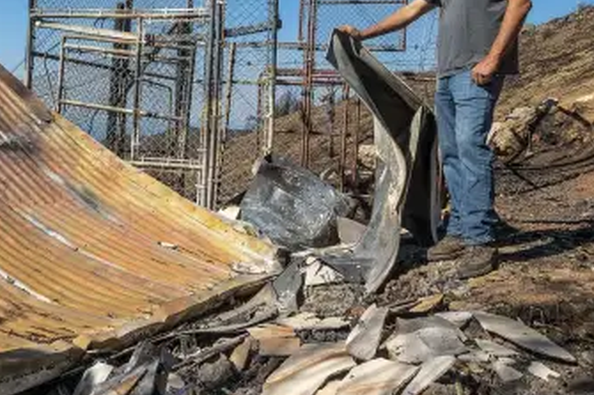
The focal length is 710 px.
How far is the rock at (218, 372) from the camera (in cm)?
318.8
